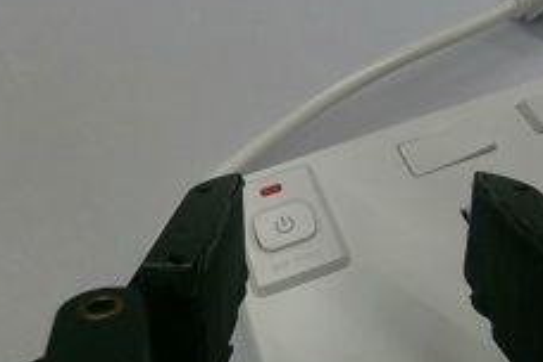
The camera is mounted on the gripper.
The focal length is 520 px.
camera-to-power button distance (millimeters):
153
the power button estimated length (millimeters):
18
